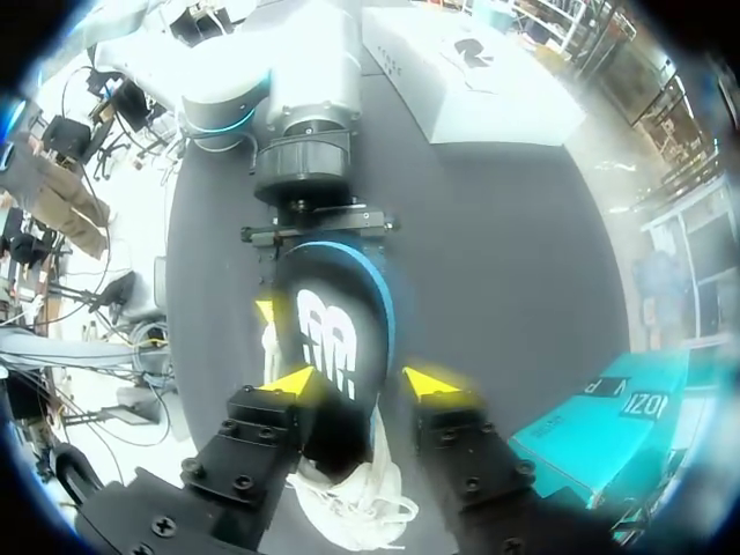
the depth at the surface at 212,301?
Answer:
0.248 m
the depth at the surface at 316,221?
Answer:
0.200 m
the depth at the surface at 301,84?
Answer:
0.160 m
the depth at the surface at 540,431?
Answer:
0.182 m
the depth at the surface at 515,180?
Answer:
0.272 m
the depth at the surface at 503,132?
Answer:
0.262 m
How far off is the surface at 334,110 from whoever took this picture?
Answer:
0.175 m
